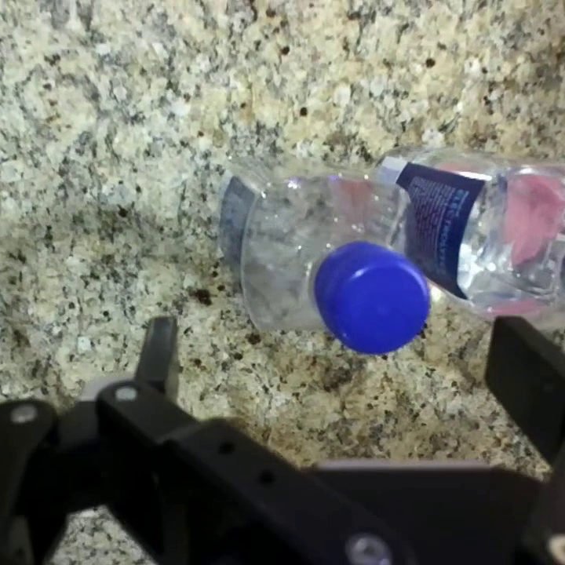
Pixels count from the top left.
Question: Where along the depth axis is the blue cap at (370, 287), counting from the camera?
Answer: About 16.1 cm

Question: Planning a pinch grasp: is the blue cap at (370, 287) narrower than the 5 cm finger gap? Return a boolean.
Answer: True

